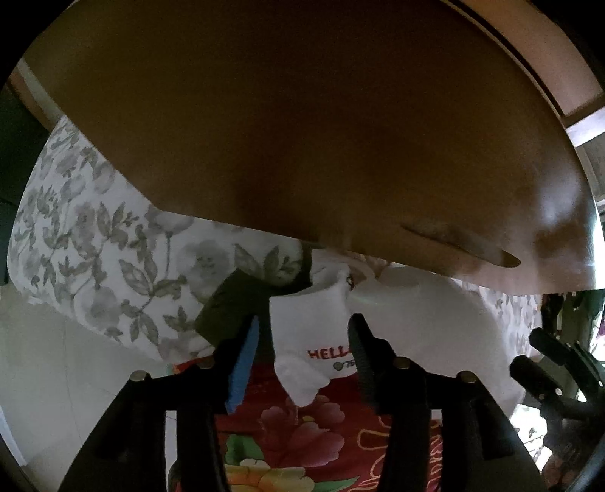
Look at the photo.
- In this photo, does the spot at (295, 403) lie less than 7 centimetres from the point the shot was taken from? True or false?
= False
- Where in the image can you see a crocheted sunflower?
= Not in this picture
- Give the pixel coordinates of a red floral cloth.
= (303, 435)
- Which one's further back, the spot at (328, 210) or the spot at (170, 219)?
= spot at (170, 219)
